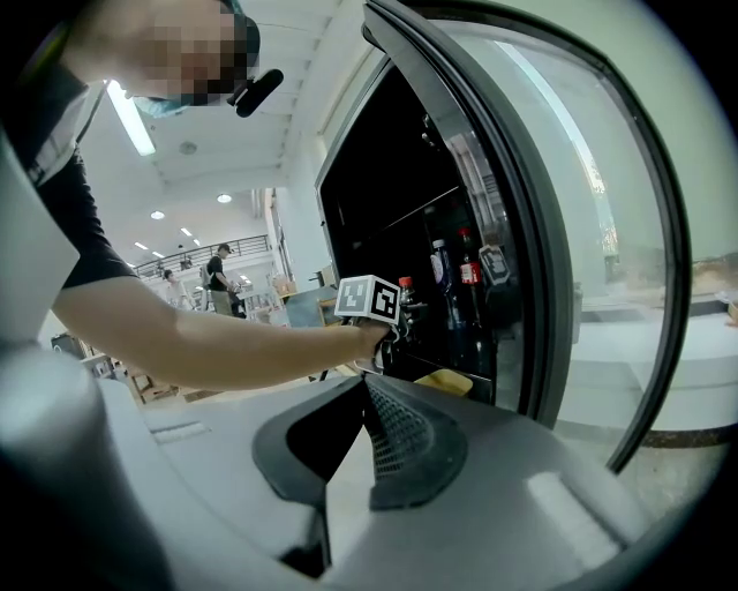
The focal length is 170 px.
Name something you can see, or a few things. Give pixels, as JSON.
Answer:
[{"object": "open fridge door", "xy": [577, 287]}]

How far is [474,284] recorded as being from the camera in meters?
0.358

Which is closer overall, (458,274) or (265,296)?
(458,274)

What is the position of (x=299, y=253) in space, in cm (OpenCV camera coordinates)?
(-108.3, -59.0, 270.2)

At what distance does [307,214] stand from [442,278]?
199.8 centimetres

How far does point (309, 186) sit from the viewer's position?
1.707 meters

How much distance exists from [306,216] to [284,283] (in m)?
2.289

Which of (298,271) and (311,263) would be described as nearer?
(311,263)

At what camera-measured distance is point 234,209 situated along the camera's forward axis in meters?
4.491

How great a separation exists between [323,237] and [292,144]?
1442 mm

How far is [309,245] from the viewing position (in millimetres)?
2145

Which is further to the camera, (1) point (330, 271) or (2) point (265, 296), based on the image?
(2) point (265, 296)

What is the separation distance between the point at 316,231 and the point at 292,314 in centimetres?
94.3

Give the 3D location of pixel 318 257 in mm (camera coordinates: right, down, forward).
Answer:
(-544, -366, 1958)

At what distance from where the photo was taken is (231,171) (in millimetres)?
1911

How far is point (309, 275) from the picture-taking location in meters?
2.465

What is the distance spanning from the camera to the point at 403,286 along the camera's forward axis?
1.269ft

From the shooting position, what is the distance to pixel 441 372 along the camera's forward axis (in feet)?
1.320
